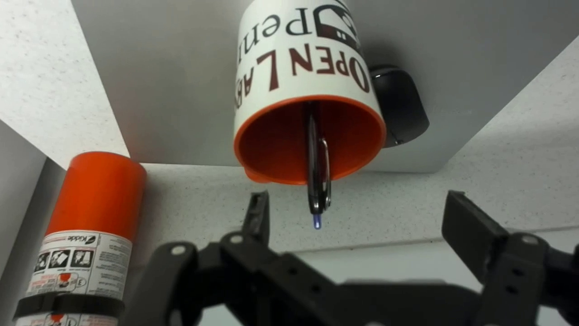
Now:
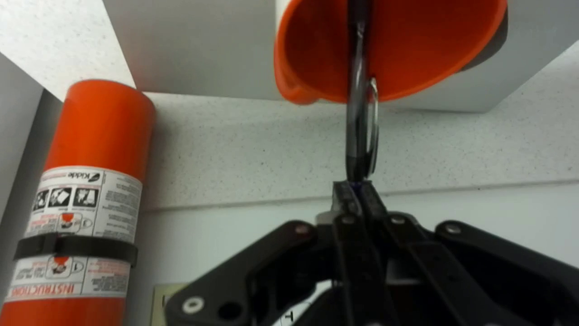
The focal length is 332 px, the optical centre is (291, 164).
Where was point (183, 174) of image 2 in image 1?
[169, 232]
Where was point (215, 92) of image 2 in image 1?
[199, 162]
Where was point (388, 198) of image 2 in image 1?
[352, 251]
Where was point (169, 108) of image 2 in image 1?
[159, 173]
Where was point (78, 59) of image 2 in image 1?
[83, 137]
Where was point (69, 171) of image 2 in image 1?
[69, 235]
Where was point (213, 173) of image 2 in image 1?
[197, 231]
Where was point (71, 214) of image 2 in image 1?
[68, 274]
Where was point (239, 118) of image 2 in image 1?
[221, 180]
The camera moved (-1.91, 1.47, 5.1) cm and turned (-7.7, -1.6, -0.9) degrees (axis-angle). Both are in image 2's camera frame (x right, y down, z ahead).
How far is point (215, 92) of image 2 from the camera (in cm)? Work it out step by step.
Same point in image 1: (199, 162)
Lens distortion: small
Corrected for the turn = (199, 162) rotated by (7.7, 1.6, 0.9) degrees = (208, 116)
Disparity in y = 116 - 92 = 24 px
Pixels from centre = 116 - 164 = -48 px
Depth = (focal length * move down - pixels from centre * move ahead) / disparity = (332 * 1.47 - (-48) * 5.1) / 24 = (488.04 - (-244.8)) / 24 = 732.84 / 24 = 30.5 cm
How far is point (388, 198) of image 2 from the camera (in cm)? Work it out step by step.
Same point in image 1: (352, 251)
Lens distortion: small
Corrected for the turn = (352, 251) rotated by (7.7, 1.6, 0.9) degrees = (359, 206)
Disparity in x = 359 - 388 = -29 px
Pixels from centre = 359 - 291 = 68 px
Depth = (focal length * move right - pixels from centre * move ahead) / disparity = (332 * (-1.91) - 68 * 5.1) / (-29) = (-634.12 - 346.8) / (-29) = -980.92 / (-29) = 33.8 cm
